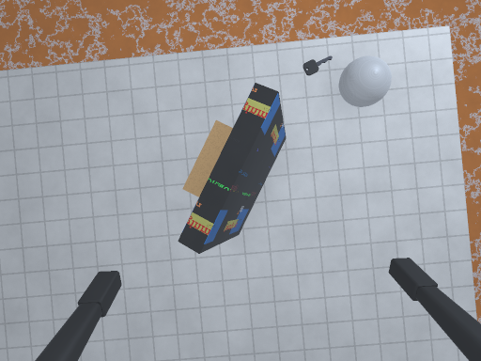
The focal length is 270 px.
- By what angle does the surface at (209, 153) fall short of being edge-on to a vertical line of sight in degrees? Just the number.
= 90
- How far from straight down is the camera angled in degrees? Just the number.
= 1
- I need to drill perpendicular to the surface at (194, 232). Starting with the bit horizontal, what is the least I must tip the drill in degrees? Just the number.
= 78
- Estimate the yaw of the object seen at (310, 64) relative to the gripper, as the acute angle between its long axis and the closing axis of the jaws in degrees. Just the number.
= 24
